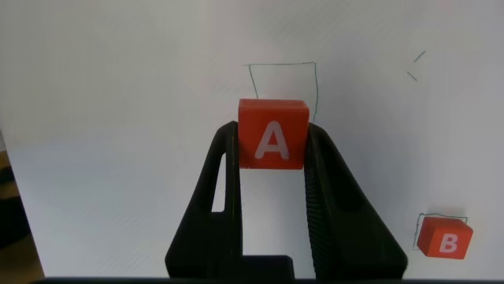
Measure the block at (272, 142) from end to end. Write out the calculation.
Real span ≈ 3.1 cm
Edges: (272, 168), (274, 99)
Span in the image = √((274 − 272)² + (168 − 99)²) = 69 px
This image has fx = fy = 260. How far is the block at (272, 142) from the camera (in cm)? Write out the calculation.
Depth = focal length × real span ÷ span in the image = 260 × 3.1 ÷ 69 = 11.7 cm
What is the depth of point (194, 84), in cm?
19.5
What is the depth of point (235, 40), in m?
0.18
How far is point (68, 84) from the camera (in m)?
0.20
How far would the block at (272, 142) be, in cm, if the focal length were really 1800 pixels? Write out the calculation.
Depth = focal length × real span ÷ span in the image = 1800 × 3.1 ÷ 69 = 80.9 cm
